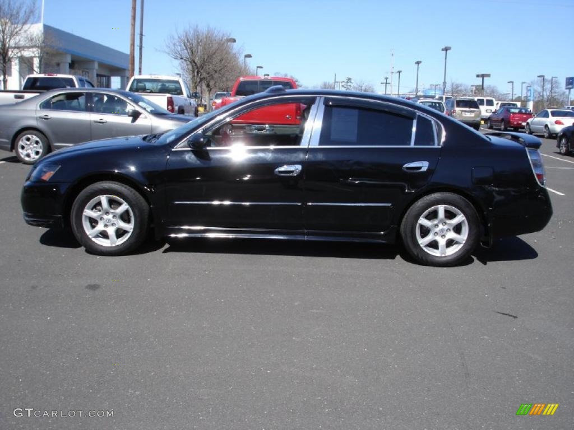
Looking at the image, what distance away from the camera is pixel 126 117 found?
10.9 meters

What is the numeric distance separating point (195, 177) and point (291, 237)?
108 cm

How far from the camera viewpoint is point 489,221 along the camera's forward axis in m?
5.45

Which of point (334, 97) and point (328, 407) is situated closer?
point (328, 407)

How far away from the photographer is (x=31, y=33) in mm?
33031

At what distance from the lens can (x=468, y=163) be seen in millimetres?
5410

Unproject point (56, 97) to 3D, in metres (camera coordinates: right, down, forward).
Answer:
(-4.52, -2.32, 11.12)

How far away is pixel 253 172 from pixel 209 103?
41.6 m

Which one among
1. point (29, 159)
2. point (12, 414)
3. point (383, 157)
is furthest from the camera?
point (29, 159)

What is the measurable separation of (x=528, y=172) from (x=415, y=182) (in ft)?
3.69

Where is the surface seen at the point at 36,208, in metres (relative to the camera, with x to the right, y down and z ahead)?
(-2.44, -0.07, 5.52)

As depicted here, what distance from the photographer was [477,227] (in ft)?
17.9

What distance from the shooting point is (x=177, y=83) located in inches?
758

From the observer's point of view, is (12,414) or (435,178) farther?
(435,178)

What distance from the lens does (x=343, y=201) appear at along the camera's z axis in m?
5.38

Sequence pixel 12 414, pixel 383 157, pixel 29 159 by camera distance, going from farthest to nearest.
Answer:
pixel 29 159
pixel 383 157
pixel 12 414

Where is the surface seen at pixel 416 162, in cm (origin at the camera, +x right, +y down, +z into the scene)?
(122, -50, 536)

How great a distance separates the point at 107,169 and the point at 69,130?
6.21 meters

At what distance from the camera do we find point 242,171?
5.34 meters

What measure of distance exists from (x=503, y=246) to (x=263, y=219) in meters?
2.90

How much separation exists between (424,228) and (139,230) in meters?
2.76

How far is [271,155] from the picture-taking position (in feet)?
17.5
